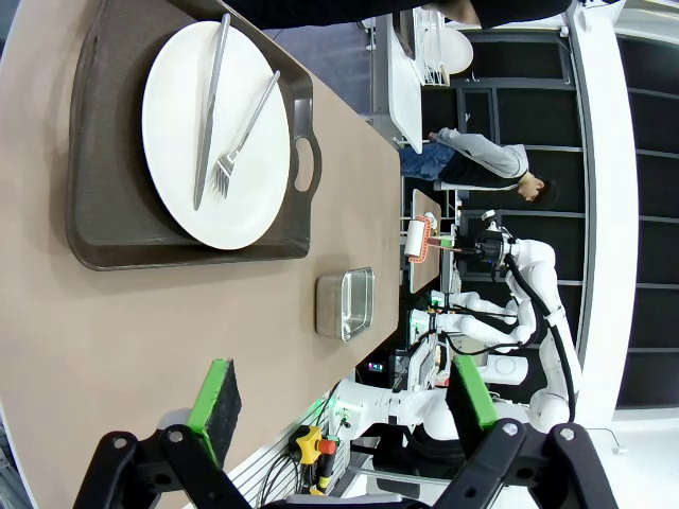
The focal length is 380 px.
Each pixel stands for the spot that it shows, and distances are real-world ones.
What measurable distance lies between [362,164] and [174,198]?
61.2cm

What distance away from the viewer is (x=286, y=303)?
0.57 meters

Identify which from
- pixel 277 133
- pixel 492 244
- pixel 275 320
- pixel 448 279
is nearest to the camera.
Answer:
pixel 277 133

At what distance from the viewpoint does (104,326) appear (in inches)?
11.07

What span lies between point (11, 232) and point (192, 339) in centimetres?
22.6

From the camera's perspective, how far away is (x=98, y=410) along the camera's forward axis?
0.876ft

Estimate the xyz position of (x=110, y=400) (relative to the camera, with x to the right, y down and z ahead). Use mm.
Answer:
(-199, 122, 281)

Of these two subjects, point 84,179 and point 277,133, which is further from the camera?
point 277,133

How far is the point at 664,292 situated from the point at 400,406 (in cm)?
470.7

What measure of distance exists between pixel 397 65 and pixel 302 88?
34.71 inches

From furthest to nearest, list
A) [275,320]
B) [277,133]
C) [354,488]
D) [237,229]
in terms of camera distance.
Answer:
1. [354,488]
2. [275,320]
3. [277,133]
4. [237,229]

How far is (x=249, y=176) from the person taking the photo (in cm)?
45.1

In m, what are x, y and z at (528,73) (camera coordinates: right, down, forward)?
(2.391, -2.341, 4.007)

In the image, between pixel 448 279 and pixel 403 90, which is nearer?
pixel 403 90

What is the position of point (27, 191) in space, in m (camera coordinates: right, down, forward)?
(-0.223, -0.050, 0.209)

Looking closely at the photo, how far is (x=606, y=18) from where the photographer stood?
10.594ft

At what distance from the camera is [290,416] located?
59.0cm

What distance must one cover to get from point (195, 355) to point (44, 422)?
0.626ft

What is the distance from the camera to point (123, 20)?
0.854 ft

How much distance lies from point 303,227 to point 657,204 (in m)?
4.97

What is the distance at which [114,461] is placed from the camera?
83 mm

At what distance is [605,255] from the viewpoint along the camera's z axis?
3.77 metres
